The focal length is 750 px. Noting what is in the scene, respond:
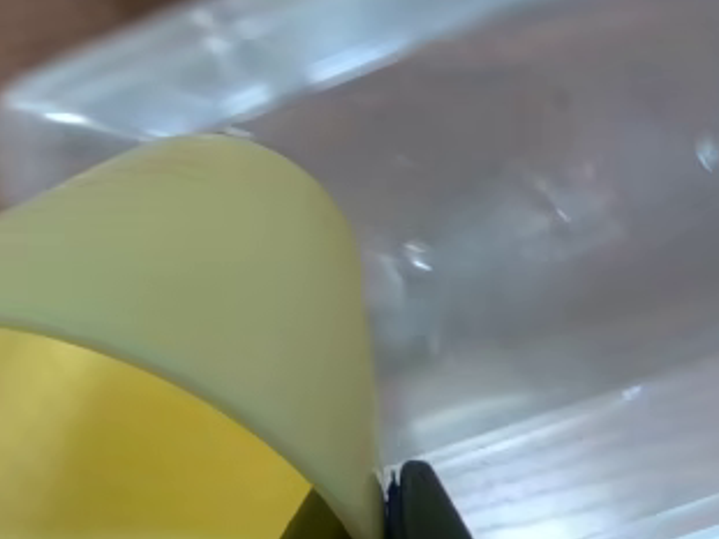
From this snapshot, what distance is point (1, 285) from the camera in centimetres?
7.2

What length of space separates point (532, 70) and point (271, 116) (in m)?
0.10

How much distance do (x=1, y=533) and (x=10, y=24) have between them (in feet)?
0.81

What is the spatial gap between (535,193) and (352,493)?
22.9cm

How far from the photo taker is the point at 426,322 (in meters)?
0.30

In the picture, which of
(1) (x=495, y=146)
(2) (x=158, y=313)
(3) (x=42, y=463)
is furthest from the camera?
(1) (x=495, y=146)

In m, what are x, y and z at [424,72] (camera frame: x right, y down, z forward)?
(0.025, -0.076, 0.288)

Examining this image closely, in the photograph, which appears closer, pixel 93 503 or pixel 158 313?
pixel 158 313

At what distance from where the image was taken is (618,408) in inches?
11.68

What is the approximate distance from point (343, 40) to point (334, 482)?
0.785 ft

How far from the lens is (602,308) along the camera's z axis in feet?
0.96

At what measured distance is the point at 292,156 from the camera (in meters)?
0.29

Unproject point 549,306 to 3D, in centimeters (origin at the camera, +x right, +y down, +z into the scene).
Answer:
(7.4, 1.4, 29.4)

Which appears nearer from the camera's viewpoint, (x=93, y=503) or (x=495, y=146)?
(x=93, y=503)

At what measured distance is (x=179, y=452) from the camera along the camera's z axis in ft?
0.45

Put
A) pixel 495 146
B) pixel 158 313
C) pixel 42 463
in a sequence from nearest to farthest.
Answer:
pixel 158 313 → pixel 42 463 → pixel 495 146

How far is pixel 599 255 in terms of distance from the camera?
290mm

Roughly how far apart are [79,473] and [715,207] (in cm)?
24.9

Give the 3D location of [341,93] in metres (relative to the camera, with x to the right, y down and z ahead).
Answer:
(-0.007, -0.069, 0.291)

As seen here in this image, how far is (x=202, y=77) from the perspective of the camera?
11.60 inches

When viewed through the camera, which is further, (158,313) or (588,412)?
(588,412)

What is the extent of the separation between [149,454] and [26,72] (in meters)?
0.22

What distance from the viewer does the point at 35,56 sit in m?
0.30
